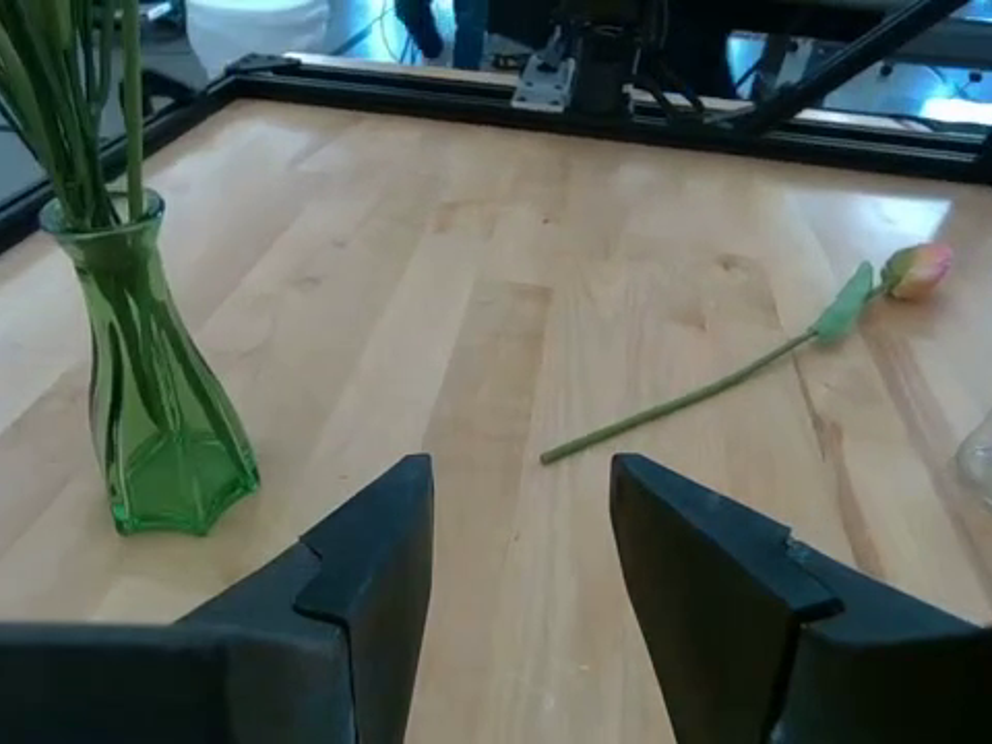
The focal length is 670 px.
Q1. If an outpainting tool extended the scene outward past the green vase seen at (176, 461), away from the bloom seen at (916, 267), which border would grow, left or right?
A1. Left.

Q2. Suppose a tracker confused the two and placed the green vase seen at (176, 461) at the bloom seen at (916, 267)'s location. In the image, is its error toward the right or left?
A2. Right.

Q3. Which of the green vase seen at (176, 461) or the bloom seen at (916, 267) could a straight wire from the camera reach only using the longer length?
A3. The bloom.

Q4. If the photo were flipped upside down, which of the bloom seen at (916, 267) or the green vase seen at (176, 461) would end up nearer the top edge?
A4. The green vase.

